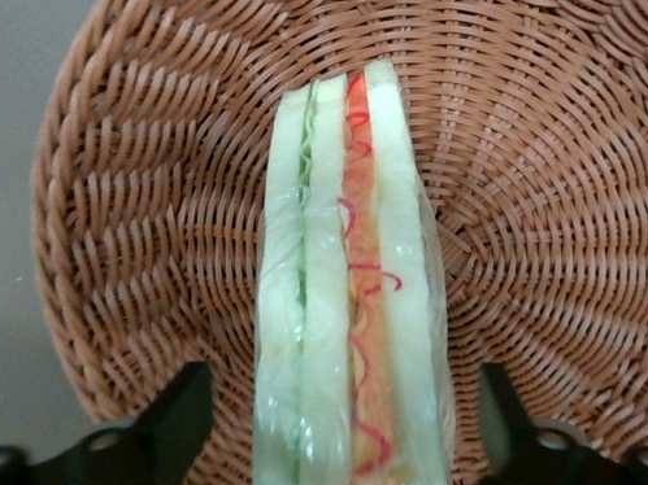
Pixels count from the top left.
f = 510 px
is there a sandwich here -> yep
